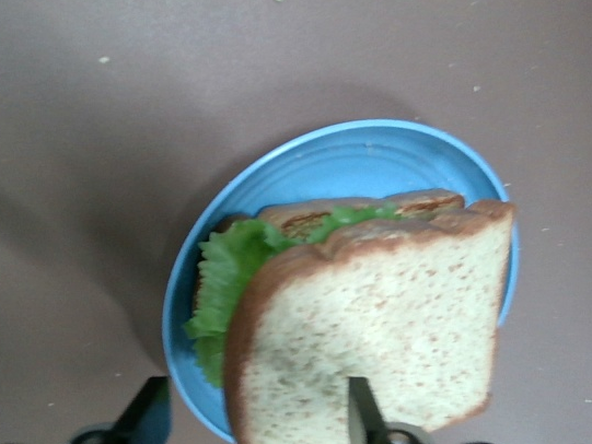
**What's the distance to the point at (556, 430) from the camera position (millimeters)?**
372

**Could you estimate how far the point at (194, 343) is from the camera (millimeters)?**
209

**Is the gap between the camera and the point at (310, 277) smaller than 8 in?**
yes

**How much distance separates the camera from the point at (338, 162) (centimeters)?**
21.0

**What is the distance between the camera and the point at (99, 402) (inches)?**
8.9

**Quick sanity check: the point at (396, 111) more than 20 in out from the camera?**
no

